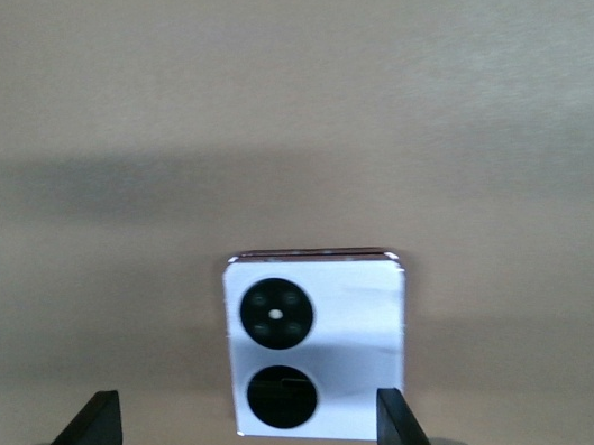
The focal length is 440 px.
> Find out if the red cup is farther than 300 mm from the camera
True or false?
I can't tell, because I don't see any red cup.
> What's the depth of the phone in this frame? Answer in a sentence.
From where the picture was taken, the phone is about 183 mm away.
